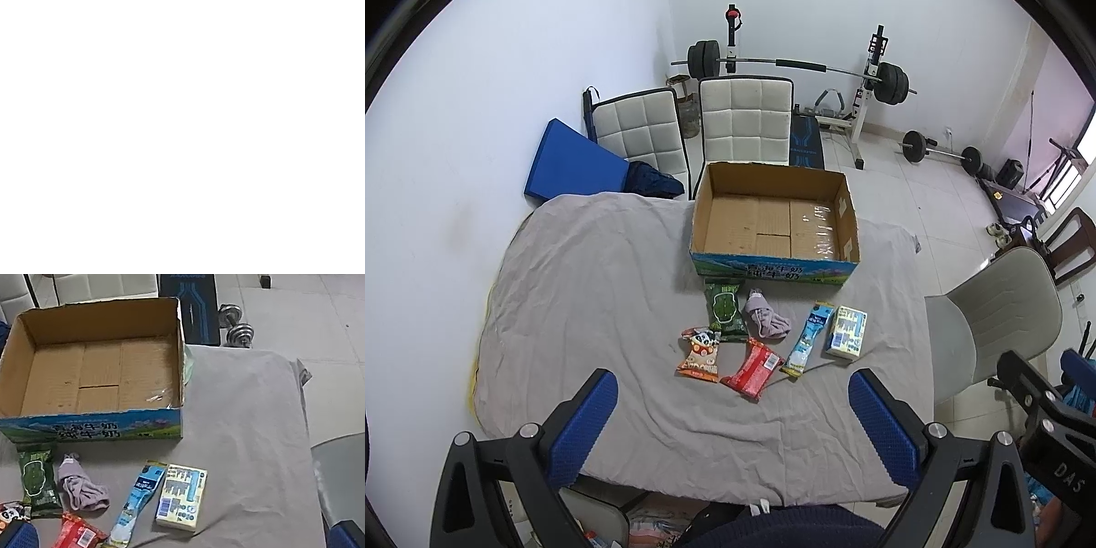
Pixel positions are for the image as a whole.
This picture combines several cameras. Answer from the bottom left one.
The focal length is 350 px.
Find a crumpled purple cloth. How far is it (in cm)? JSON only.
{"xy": [81, 491], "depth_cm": 52.1}
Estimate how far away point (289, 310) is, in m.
1.853
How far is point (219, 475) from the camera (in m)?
0.572
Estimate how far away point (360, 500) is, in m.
0.831
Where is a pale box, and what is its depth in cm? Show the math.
Position in the image: (181, 497)
Edge pixels: (174, 528), (188, 467)
Size in pixels = √((188 − 174)² + (528 − 467)²) = 63 px
Actual size ≈ 9.6 cm
Distance = focal length × actual size / size in pixels = 350 × 9.6 / 63 = 53.3 cm
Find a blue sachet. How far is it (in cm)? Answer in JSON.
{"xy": [136, 507], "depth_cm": 52.9}
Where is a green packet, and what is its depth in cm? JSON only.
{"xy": [38, 478], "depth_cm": 53.8}
